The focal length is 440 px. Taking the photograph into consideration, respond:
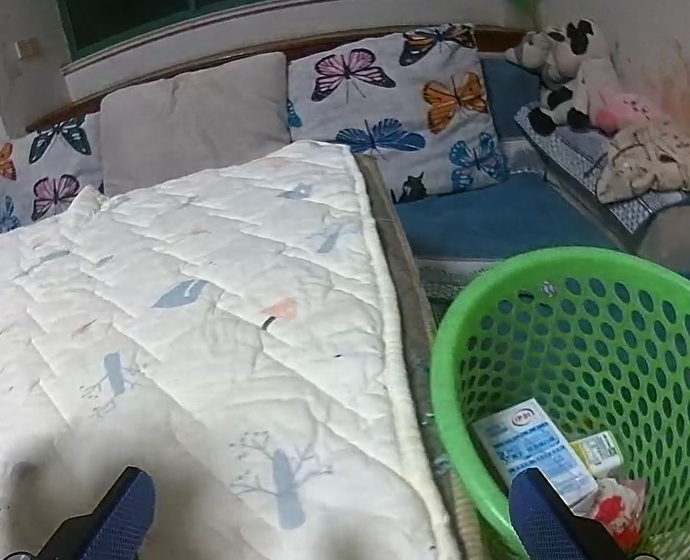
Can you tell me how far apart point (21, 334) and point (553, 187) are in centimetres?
127.1

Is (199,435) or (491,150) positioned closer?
(199,435)

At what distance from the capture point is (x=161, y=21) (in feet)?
5.65

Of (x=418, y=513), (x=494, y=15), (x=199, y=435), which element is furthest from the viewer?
(x=494, y=15)

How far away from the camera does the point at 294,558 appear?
16.2 cm

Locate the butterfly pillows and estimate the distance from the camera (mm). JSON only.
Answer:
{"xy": [400, 94], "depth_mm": 1100}

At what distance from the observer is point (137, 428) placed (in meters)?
0.23

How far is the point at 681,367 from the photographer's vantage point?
289 millimetres

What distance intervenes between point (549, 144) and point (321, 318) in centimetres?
109.4

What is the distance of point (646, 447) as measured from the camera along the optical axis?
0.33 meters

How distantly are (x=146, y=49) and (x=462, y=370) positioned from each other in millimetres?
2076

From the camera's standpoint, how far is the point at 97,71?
1.71 meters

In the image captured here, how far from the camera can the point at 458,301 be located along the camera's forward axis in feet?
0.91

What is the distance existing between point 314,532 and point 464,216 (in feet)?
3.19

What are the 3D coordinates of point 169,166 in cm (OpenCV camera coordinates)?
(-47.8, -33.0, 113.2)

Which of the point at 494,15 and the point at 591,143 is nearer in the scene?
the point at 591,143

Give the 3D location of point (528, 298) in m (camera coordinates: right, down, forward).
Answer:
(0.138, 0.010, 0.314)

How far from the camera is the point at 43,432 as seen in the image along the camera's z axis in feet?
0.78
